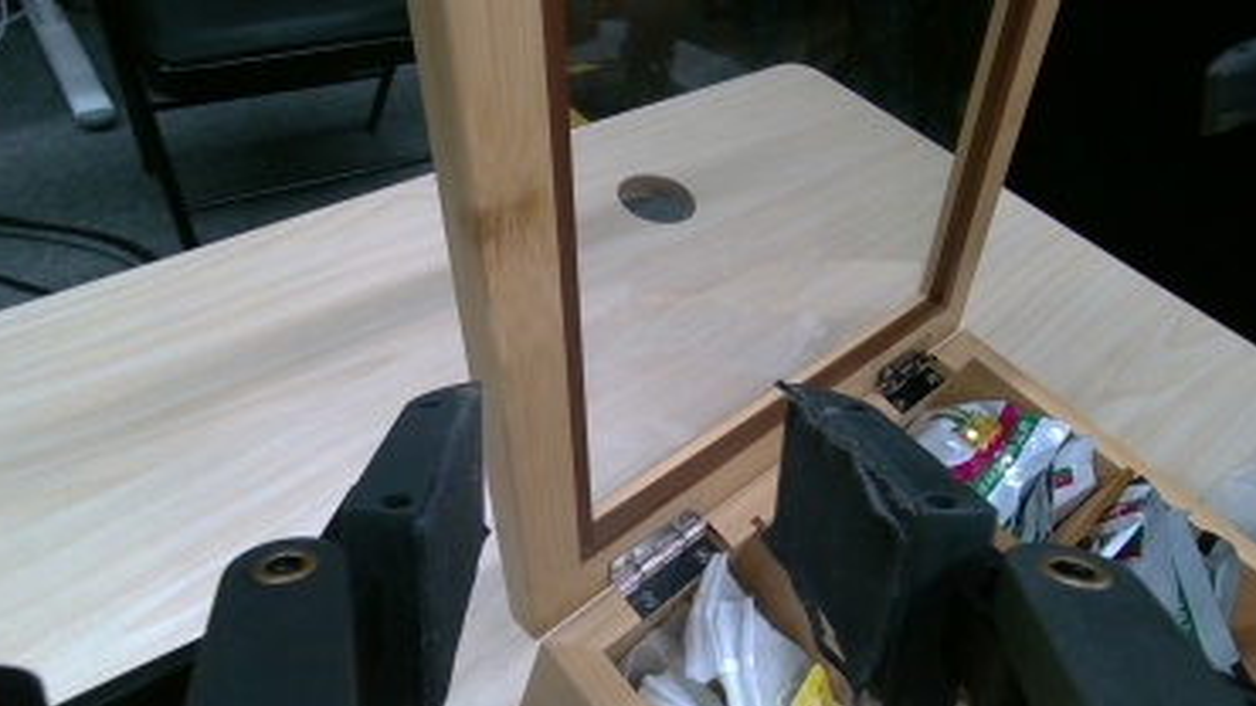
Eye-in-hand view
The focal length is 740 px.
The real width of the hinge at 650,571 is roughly 0.6 inches.
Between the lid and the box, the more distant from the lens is the box.
